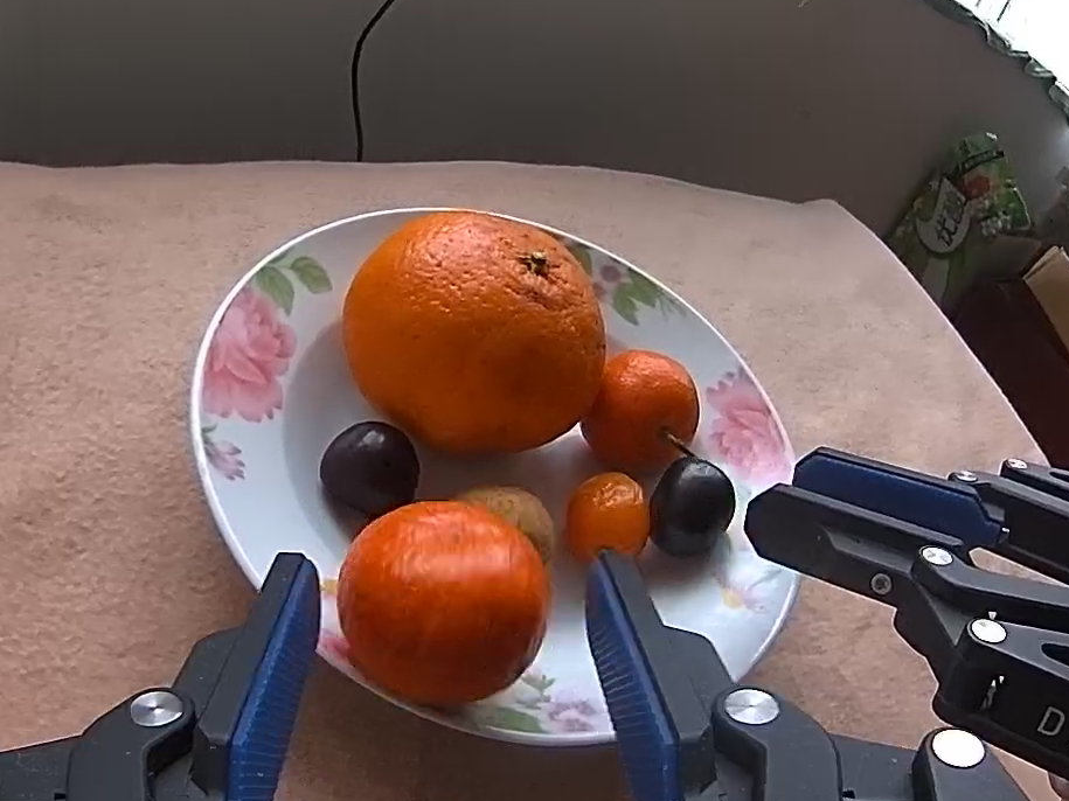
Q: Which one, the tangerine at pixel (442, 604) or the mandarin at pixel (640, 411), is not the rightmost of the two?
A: The tangerine
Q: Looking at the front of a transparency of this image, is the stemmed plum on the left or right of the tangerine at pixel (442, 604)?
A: Right
